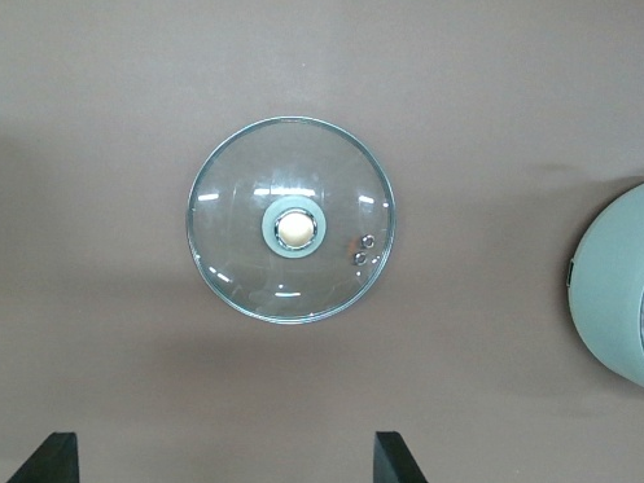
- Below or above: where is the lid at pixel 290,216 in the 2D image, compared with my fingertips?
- above
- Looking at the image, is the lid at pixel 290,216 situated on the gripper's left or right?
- right
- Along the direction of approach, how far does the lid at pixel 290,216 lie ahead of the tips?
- 38.1 cm
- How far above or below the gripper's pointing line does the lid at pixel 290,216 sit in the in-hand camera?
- 6.9 cm up
